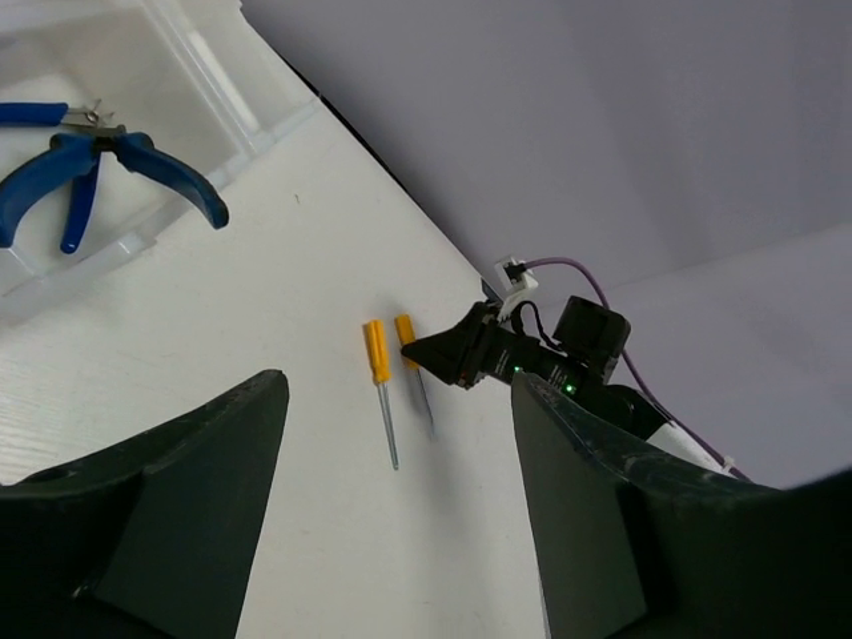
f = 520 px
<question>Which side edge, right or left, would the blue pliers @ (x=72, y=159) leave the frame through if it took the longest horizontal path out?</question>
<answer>right</answer>
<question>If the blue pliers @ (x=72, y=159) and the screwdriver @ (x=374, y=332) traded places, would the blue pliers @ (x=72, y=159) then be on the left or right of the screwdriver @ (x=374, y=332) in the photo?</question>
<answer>right</answer>
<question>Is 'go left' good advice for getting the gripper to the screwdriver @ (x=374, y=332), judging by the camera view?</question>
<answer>yes</answer>
